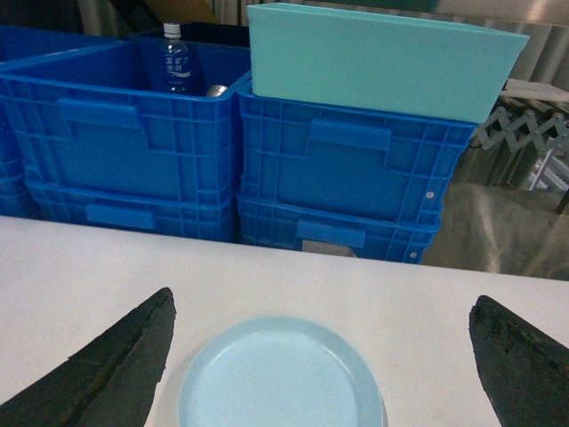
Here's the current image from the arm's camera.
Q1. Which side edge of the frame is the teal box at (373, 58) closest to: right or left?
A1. right

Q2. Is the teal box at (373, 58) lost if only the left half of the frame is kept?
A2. yes

